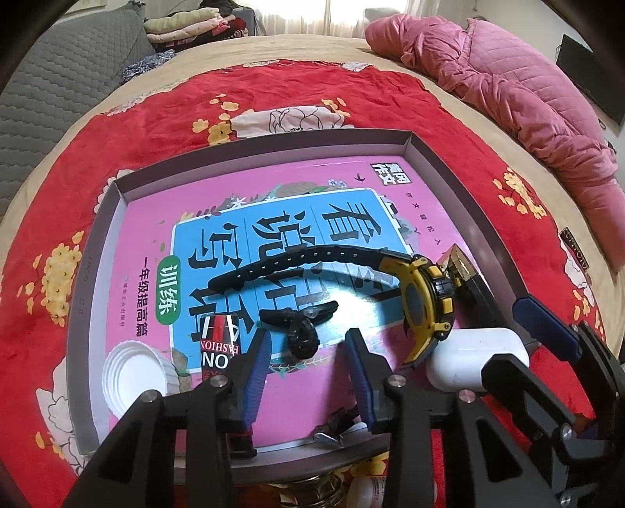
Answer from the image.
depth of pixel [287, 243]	16.0 cm.
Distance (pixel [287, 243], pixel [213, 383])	10.7 cm.
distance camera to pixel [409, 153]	21.2 cm.
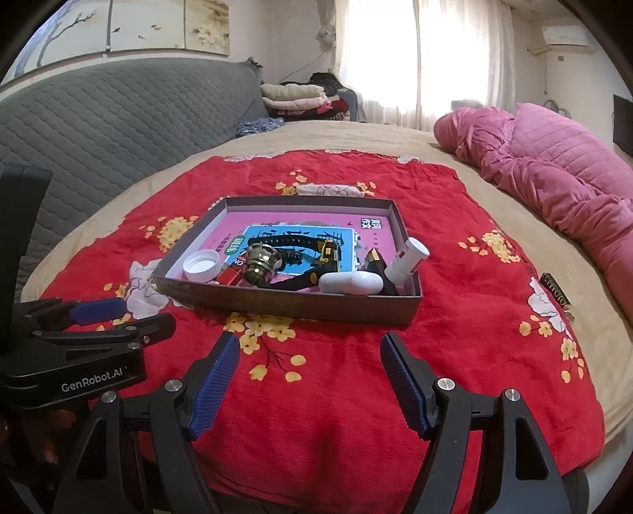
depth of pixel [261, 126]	135.1 cm.
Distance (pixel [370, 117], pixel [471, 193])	244.2 cm.
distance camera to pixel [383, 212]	39.3 cm.
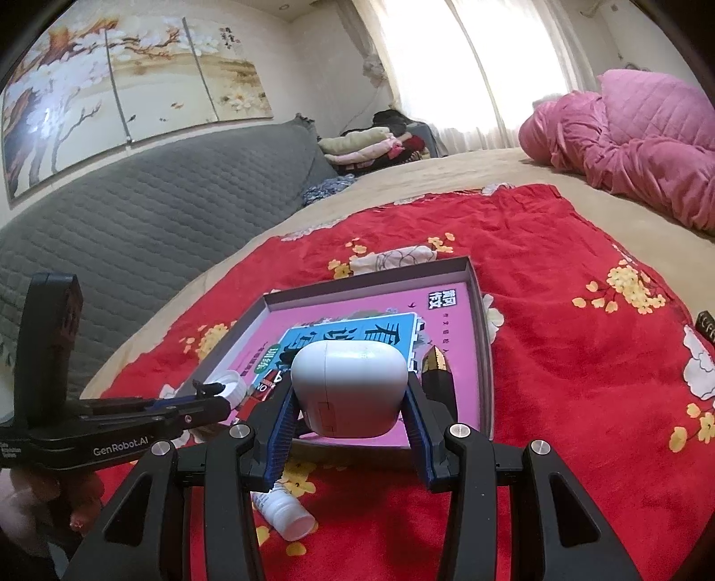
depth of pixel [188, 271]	83.0 cm.
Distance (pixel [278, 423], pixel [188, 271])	93.9 cm.
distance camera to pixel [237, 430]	7.5 cm.
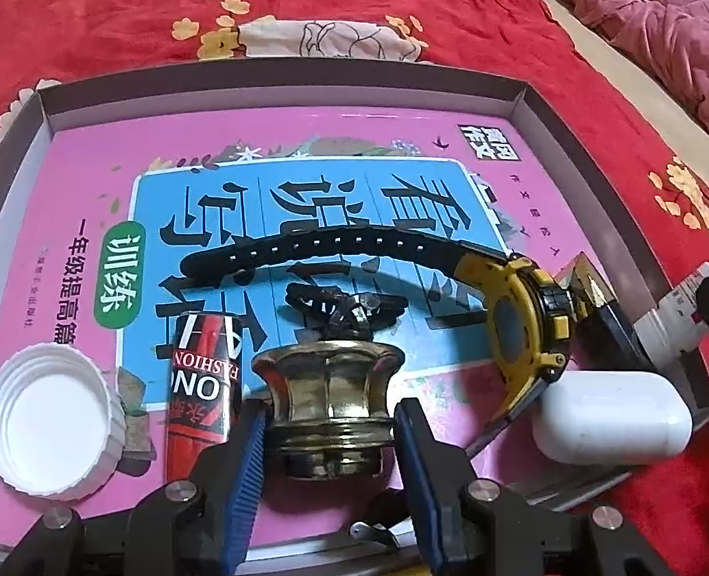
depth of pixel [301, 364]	10.5 cm.
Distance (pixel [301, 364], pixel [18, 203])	16.4 cm.
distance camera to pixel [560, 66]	35.6 cm.
